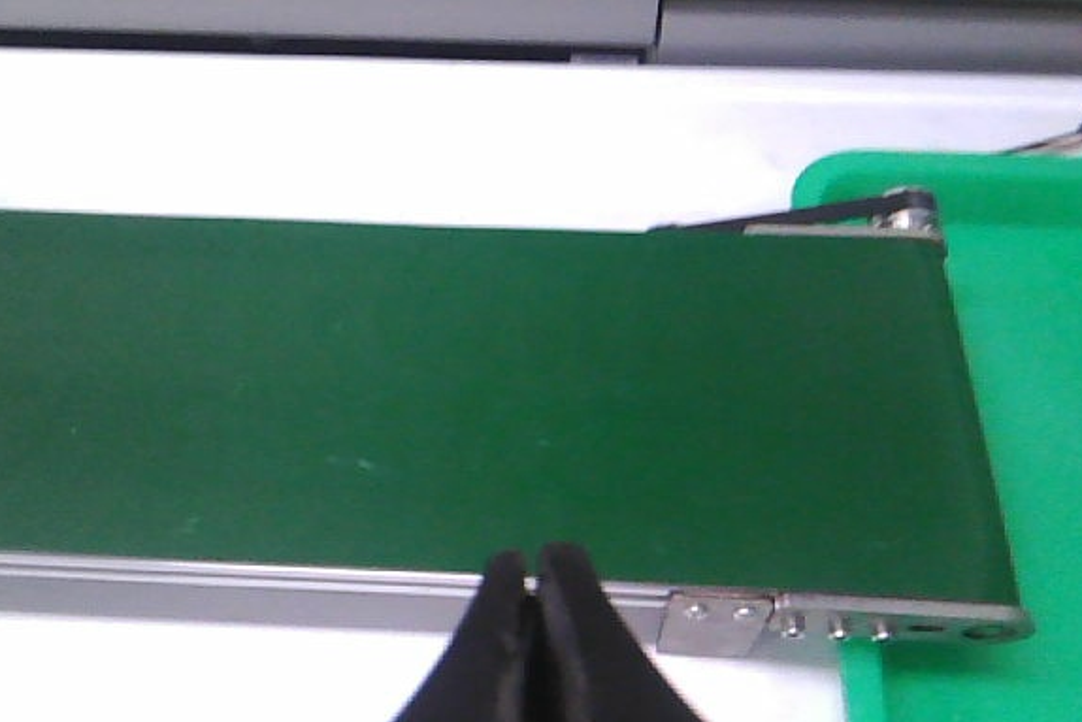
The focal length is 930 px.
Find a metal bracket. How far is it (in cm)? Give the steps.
Position in the image: (705, 624)
Edges: (663, 623), (766, 626)
Span in the image = √((766 - 663)² + (626 - 623)²) = 103 px
Physical span ≈ 3.5 cm
Depth = focal length · physical span / span in the image = 930 · 3.5 / 103 = 31.6 cm
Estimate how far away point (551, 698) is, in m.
0.09
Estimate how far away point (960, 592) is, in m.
0.29
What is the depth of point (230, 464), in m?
0.33
